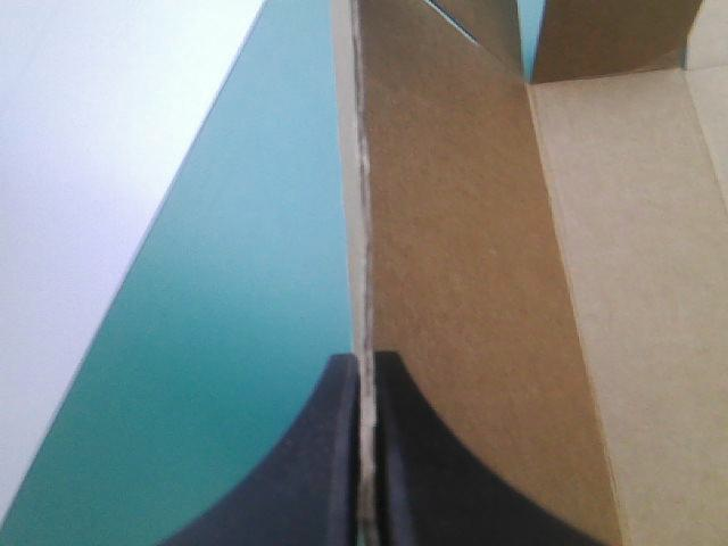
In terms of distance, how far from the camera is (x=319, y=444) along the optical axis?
0.08 meters

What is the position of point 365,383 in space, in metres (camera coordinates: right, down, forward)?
(0.001, 0.026, 0.103)

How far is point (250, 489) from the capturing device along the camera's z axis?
0.232 ft

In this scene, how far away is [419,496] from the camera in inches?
2.66

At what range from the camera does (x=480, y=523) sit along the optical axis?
6.1cm

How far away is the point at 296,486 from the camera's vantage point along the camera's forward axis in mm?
71

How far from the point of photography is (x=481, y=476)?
0.07 meters

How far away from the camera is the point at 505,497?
67 mm

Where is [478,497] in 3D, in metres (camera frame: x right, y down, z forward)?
(0.014, 0.030, 0.067)

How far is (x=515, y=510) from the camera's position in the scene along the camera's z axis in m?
0.06

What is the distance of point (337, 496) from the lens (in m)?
0.07
